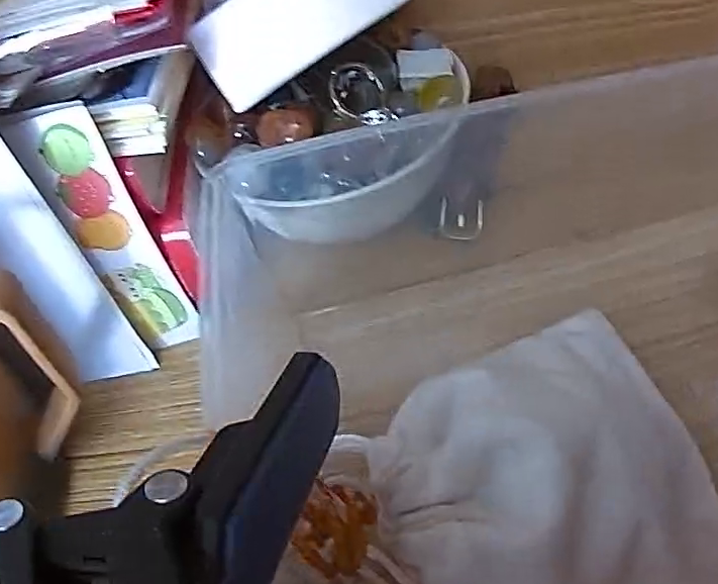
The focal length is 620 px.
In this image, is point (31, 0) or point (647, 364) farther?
point (647, 364)

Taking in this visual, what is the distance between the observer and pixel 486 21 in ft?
0.850

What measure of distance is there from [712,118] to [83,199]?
0.209 meters

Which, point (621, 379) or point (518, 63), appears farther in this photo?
point (518, 63)

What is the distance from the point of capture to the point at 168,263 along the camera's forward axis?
0.654 feet

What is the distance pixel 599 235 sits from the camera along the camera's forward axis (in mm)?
225

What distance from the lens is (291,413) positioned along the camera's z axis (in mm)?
101

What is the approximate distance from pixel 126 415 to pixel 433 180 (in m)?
0.139

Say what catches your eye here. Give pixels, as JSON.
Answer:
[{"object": "white cloth pouch", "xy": [565, 496]}]

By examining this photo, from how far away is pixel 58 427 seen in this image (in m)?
0.181

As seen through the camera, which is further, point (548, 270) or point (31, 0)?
point (548, 270)

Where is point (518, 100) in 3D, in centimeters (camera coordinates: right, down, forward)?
(4.5, -5.5, 17.2)

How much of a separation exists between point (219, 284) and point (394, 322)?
3.27 inches

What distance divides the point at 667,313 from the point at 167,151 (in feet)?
0.574

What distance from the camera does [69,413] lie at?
6.95 inches

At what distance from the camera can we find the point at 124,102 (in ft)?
0.529

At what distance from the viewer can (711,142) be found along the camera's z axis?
0.655ft

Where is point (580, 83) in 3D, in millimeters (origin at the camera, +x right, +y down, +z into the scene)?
(64, -62, 172)
